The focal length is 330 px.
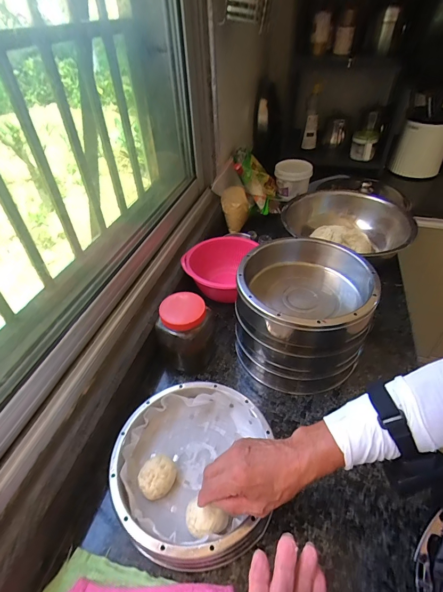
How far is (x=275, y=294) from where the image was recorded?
63.4 centimetres

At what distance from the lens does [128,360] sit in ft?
1.919

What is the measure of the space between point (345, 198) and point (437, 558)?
866mm

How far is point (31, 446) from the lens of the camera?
44.0 centimetres

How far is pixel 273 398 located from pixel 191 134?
0.689m

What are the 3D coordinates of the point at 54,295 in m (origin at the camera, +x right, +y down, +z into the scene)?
(-0.342, -0.002, 0.666)

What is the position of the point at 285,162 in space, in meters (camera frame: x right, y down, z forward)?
(0.217, -0.455, 1.113)

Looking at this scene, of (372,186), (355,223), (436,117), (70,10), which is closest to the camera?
(70,10)

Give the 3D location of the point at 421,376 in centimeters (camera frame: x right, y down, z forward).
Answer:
(22.3, 9.0, 36.4)

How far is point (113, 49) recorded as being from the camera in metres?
0.717

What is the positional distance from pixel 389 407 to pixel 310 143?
4.036 feet

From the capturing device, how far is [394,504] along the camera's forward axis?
464 mm

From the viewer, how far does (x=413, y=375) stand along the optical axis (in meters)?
0.375

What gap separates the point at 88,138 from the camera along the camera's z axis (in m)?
0.761

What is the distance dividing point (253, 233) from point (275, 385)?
0.456 m

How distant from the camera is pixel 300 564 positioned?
32.4 cm

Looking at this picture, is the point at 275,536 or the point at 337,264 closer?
the point at 275,536

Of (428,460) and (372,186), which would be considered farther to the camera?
(372,186)

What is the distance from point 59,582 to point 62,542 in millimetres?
41

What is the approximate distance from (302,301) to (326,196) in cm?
52.5

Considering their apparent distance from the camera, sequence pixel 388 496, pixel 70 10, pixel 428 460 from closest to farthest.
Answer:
1. pixel 428 460
2. pixel 388 496
3. pixel 70 10

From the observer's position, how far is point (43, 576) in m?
0.415

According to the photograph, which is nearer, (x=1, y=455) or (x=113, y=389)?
(x=1, y=455)
